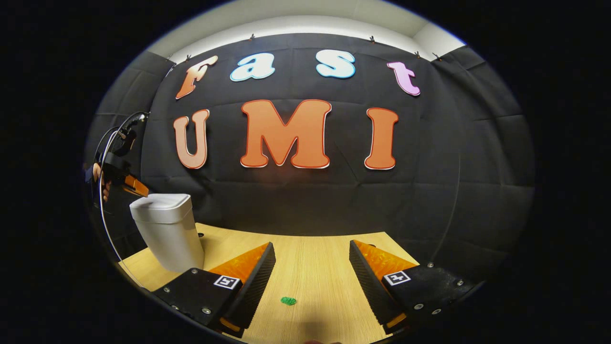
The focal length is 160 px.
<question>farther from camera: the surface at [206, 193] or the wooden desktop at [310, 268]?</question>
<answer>The surface at [206, 193]</answer>
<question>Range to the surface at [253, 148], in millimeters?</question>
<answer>565 millimeters</answer>
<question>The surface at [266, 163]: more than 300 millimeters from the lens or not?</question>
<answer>Yes</answer>
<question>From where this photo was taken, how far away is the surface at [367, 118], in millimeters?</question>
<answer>526 millimeters</answer>
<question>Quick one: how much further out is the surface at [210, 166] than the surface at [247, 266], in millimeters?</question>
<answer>498 millimeters</answer>
